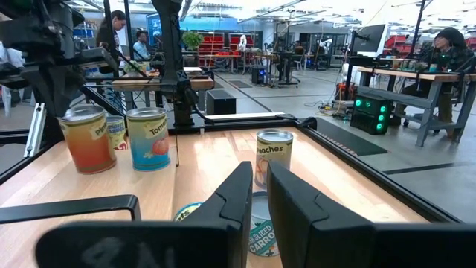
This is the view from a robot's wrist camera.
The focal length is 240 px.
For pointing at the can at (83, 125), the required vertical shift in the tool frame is down.
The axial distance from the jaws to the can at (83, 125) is 26.3 centimetres.
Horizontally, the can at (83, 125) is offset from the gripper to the left.
